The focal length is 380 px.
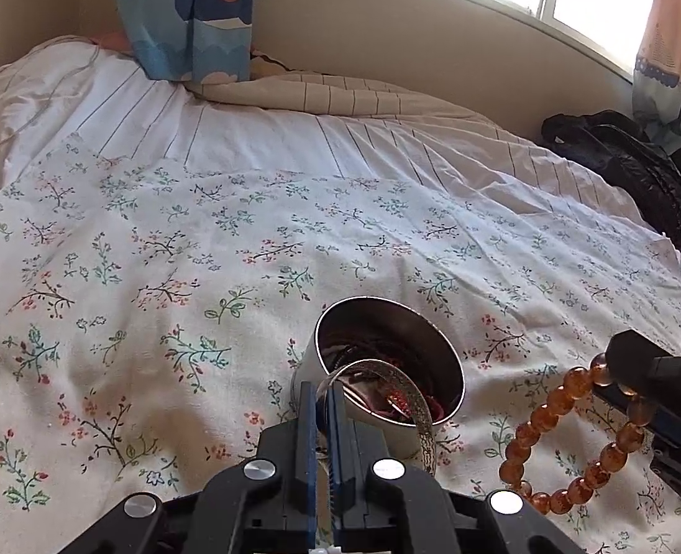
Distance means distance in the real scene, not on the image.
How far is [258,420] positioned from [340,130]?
632 millimetres

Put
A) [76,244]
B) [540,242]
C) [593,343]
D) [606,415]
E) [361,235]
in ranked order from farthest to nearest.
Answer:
1. [540,242]
2. [361,235]
3. [593,343]
4. [76,244]
5. [606,415]

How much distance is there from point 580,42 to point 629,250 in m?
0.86

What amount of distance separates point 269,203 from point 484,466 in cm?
34.4

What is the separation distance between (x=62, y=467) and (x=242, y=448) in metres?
0.11

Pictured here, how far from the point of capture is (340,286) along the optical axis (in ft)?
1.04

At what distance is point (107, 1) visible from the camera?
734mm

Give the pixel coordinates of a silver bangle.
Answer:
(414, 409)

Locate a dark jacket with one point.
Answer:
(640, 166)

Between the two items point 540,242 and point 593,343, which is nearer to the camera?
point 593,343

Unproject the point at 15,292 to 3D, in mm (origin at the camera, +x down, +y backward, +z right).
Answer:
(9, -232, -267)

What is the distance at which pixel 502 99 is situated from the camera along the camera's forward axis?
3.367 ft

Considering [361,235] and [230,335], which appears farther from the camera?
[361,235]

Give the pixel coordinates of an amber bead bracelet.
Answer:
(566, 440)

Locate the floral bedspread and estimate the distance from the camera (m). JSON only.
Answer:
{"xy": [131, 297], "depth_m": 0.271}

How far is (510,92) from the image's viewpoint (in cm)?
101.3

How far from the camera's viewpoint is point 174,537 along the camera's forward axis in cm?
5.8

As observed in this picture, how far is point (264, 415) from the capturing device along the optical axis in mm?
206

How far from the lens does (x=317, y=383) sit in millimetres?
199

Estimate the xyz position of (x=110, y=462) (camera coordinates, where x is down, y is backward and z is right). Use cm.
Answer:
(10.6, -17.1, -13.0)

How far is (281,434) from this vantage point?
9.4 cm

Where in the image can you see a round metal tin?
(389, 359)
